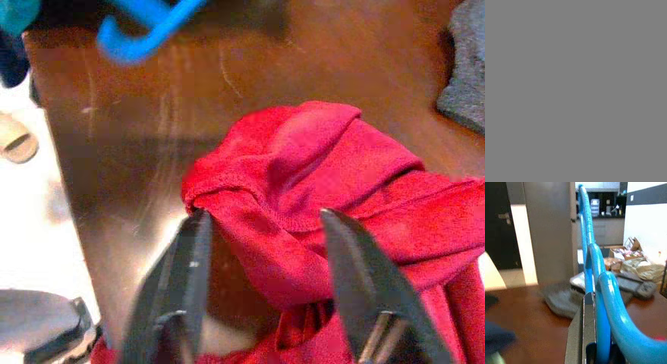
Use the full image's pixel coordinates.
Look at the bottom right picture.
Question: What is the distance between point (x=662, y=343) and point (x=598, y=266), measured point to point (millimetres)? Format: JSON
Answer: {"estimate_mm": 42}

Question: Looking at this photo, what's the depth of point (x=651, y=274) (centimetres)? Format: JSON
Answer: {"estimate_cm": 137.1}

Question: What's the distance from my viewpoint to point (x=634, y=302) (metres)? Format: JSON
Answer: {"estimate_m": 0.501}

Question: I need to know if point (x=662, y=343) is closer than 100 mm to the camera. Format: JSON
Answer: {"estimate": true}

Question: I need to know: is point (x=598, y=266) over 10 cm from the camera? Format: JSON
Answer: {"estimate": false}

